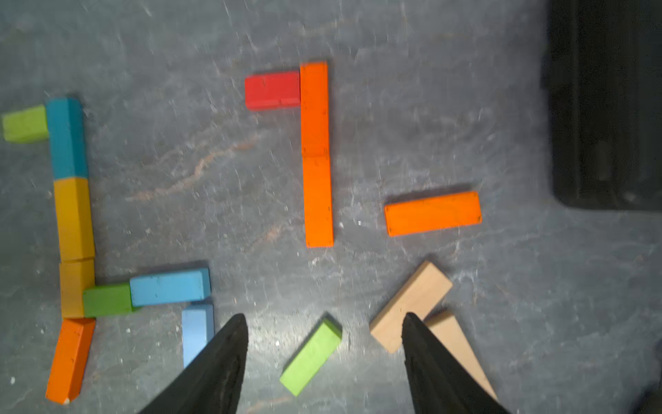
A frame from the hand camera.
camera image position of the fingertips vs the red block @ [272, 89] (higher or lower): Lower
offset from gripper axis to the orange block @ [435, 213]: Right: 4 inches / down: 1 inch
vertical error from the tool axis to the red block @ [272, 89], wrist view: Up: 3 inches
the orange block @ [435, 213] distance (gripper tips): 7 inches
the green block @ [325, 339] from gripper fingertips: 7 inches
